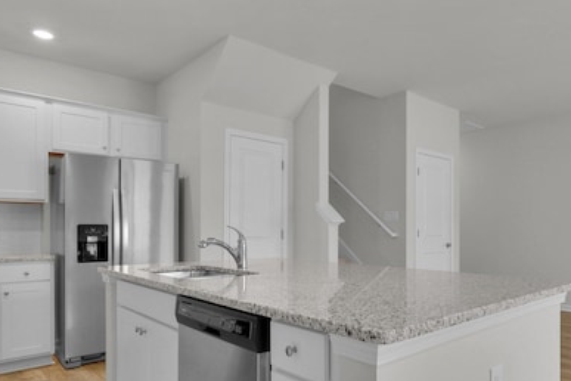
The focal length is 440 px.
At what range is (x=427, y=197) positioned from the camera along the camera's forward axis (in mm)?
4944

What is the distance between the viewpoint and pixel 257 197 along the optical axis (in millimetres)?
4339

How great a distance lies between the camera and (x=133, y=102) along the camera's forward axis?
4.81m

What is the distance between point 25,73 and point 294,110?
2312 mm

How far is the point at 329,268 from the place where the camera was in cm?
232

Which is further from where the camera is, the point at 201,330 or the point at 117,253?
the point at 117,253

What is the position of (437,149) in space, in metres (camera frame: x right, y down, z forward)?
(1.83, -0.49, 5.10)

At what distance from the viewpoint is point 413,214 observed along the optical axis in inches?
187

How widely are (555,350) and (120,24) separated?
11.5 ft

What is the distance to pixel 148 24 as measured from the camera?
3.53 metres

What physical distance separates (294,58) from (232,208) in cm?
145

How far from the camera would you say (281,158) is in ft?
14.9

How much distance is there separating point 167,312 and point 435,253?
3923mm

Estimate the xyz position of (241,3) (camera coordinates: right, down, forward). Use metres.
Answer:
(-0.27, -1.23, 3.14)

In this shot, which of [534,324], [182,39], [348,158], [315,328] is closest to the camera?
[315,328]

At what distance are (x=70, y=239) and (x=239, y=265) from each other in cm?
203

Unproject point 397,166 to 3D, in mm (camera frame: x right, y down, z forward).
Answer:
(1264, -268, 4798)

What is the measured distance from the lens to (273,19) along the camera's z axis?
11.0 ft

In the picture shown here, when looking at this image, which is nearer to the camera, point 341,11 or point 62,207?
point 341,11

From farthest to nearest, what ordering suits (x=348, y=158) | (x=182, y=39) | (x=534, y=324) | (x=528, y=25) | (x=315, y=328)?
(x=348, y=158) > (x=182, y=39) > (x=528, y=25) > (x=534, y=324) > (x=315, y=328)

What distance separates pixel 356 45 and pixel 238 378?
300 cm

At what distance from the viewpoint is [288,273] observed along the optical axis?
2067mm

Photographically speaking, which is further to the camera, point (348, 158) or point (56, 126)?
point (348, 158)
